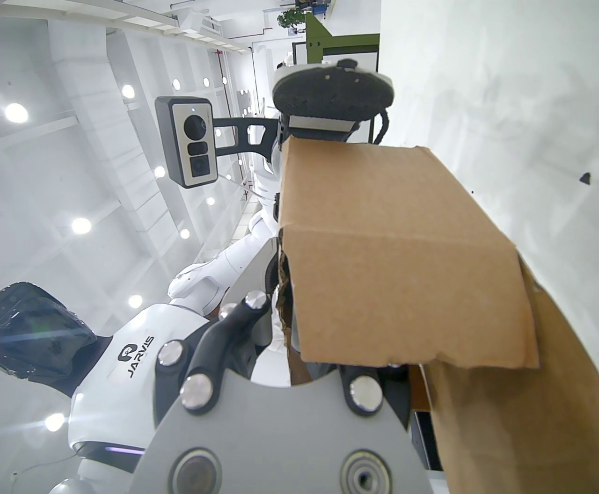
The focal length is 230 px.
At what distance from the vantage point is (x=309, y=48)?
0.684m

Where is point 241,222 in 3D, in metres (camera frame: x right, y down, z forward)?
(-1.615, -0.311, 6.532)

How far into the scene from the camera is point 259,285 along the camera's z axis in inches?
3.63

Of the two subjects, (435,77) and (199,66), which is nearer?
(435,77)

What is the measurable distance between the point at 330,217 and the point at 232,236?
6.463 m

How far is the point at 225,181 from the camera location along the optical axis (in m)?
6.607

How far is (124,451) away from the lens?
29.4 cm

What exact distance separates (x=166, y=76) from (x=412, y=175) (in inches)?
230.48

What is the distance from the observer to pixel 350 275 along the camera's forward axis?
6.1 centimetres

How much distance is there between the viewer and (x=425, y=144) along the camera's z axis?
12.81 inches

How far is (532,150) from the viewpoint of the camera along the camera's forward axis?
6.28 inches

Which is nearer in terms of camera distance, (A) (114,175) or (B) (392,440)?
(B) (392,440)

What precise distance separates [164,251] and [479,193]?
17.404 ft

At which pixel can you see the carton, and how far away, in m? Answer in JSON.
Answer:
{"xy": [388, 262], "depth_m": 0.062}

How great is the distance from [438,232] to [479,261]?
0.54 inches

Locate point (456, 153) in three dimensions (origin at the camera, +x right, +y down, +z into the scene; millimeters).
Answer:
(190, -95, 256)

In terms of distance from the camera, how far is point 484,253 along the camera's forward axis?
62 millimetres
